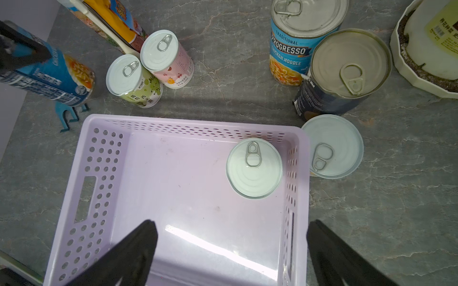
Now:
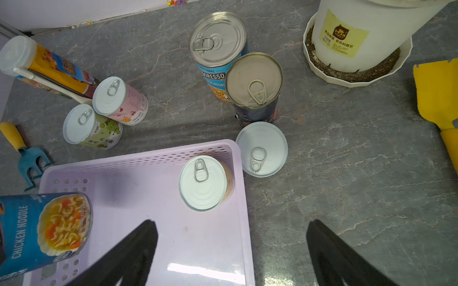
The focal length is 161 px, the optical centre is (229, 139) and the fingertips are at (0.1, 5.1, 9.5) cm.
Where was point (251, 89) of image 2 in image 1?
[345, 73]
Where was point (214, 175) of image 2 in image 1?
[269, 163]
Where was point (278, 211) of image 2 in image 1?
[322, 216]
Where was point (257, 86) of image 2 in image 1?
[354, 72]
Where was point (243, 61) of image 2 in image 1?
[339, 37]
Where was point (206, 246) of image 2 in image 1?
[237, 231]
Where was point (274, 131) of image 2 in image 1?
[350, 130]
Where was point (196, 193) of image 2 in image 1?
[244, 177]
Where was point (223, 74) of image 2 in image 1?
[305, 49]
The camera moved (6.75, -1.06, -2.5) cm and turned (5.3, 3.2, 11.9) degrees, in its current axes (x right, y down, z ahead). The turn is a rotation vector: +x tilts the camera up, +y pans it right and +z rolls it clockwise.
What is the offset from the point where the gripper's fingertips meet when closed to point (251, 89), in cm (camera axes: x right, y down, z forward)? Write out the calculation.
Same point in image 1: (345, 73)
Lens distortion: small
With the camera's turn undone = (345, 73) rotated by (-5.3, -3.2, -11.9) degrees = (315, 72)
Parallax in x = 315 - 251 = 64 px
Pixels from centre = 315 - 229 = 86 px
Depth = (focal length · move right - pixels from centre · move ahead) / parallax = (161 · 6.75 - 86 · (-2.5)) / 64 = (1086.75 - (-215)) / 64 = 1301.75 / 64 = 20.3 cm
Right of the camera ≈ 2.8 cm
Down from the camera ≈ -5.9 cm
Offset = (right, down, depth) - fingertips = (2.8, -5.9, 20.3) - (0.1, 5.1, 9.5) = (2.7, -11.0, 10.8) cm
Would the fingertips close on that exact spot? no
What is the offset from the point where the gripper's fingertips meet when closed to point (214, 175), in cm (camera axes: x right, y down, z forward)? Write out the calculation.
Same point in image 1: (269, 163)
Lens distortion: small
With the camera's turn undone = (269, 163) rotated by (-5.3, -3.2, -11.9) degrees = (266, 170)
Parallax in x = 266 - 214 = 52 px
Pixels from centre = 266 - 229 = 37 px
Depth = (focal length · move right - pixels from centre · move ahead) / parallax = (161 · 6.75 - 37 · (-2.5)) / 52 = (1086.75 - (-92.5)) / 52 = 1179.25 / 52 = 22.7 cm
Right of the camera ≈ -2.1 cm
Down from the camera ≈ 4.7 cm
Offset = (right, down, depth) - fingertips = (-2.1, 4.7, 22.7) - (0.1, 5.1, 9.5) = (-2.2, -0.4, 13.2) cm
Would the fingertips close on that exact spot? no
